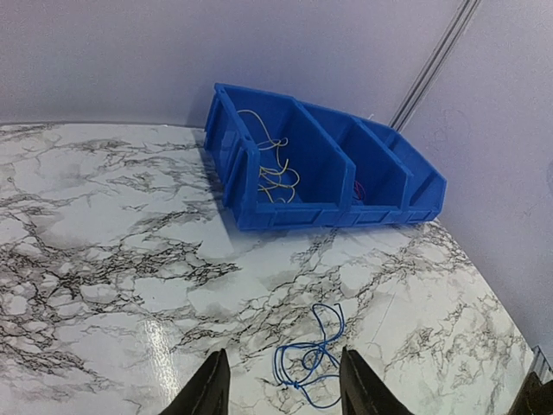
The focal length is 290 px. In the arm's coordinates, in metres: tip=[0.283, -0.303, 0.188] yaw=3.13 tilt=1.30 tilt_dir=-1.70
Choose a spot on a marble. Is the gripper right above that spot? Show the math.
Marble: at (131, 277)
Spot straight below the gripper: below the picture
Error right in the picture ≈ -0.096 m
Error up in the picture ≈ 0.128 m
Picture right, in the arm's axes = (cos(yaw), sin(yaw)) = (cos(3.13), sin(3.13)) = (-1.000, 0.012)
Picture up, in the arm's axes = (-sin(yaw), cos(yaw)) = (-0.012, -1.000)
Move = error right * picture right + error up * picture up = -0.096 * (-1.000, 0.012) + 0.128 * (-0.012, -1.000) = (0.094, -0.129) m
Target = tip + move = (0.283, -0.303) + (0.094, -0.129) = (0.377, -0.432) m
Distance to move = sqrt(0.094^2 + (-0.129)^2) = 0.160 m
Lined up (within 0.02 m)? 0.160 >= 0.02, so no
